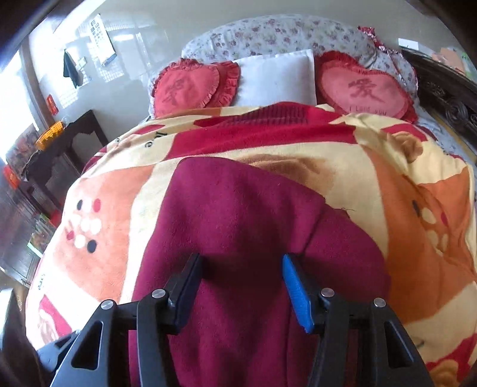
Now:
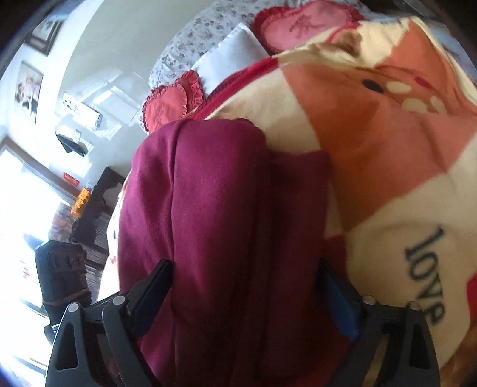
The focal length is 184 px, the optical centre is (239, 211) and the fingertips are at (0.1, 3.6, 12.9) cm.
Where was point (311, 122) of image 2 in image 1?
[389, 243]
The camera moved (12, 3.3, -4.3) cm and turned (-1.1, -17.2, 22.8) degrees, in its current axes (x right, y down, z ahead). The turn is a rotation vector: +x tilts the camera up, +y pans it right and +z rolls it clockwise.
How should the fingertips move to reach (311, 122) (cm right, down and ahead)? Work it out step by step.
In image 1: (389, 243)
Lens distortion: too large to triangulate
Depth by eye ≈ 12.8 cm
Right of the camera ≈ 5.8 cm
Down from the camera ≈ -7.2 cm
From the fingertips = (right, down, depth) - fingertips = (5.8, -7.2, 12.8) - (0.1, 3.6, 12.9) = (5.7, -10.8, -0.1) cm
Would closing now pinch that exact spot? no
